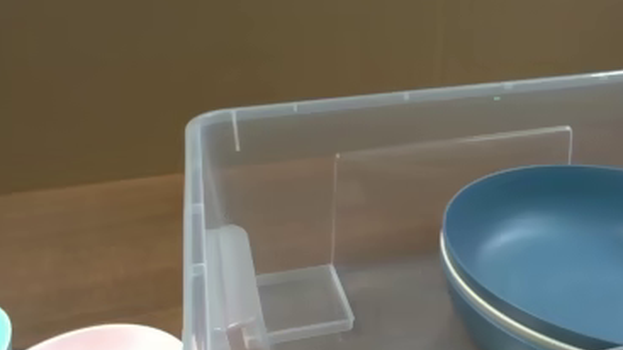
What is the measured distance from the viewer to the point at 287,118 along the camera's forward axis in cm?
37.8

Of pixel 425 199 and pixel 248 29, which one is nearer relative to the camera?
pixel 425 199

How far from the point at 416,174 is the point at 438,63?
0.815ft

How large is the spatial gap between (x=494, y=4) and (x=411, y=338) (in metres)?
0.403

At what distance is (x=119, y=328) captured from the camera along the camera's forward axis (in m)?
0.310

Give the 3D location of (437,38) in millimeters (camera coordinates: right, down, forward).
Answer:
(137, -147, 606)

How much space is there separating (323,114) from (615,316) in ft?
0.750

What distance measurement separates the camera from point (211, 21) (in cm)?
56.1

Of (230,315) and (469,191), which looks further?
(469,191)

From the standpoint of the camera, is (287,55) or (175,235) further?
(287,55)

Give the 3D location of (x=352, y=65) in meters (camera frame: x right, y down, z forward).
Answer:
(0.044, -0.116, 0.603)

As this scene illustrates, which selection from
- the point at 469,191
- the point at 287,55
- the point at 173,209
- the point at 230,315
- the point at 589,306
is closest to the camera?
the point at 230,315

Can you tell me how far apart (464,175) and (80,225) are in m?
0.356

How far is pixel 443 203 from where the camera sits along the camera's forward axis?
0.426m

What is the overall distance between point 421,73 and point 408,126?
24.3cm

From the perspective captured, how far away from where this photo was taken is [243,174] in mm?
387

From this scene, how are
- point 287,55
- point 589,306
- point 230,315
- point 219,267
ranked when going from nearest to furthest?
point 230,315 < point 219,267 < point 589,306 < point 287,55

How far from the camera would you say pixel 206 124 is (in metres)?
0.360

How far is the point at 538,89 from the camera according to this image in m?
0.406

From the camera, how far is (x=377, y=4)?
581 mm

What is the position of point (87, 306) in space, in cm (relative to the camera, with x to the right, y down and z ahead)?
(-16.7, 9.9, 41.3)

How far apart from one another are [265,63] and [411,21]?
0.160 m

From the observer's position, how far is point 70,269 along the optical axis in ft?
1.511
